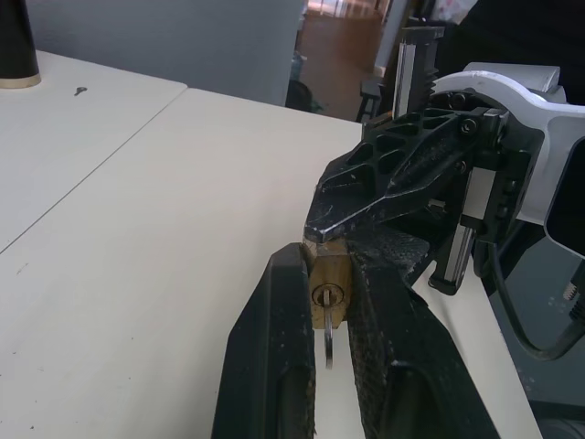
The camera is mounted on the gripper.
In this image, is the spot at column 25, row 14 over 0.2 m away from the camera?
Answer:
yep
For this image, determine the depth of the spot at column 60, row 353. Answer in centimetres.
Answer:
It's 20.7 cm away.
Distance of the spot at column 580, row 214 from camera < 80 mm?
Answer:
nope
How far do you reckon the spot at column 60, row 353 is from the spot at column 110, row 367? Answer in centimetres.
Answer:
3.0 cm or so.
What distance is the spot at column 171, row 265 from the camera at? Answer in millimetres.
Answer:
271 mm from the camera.
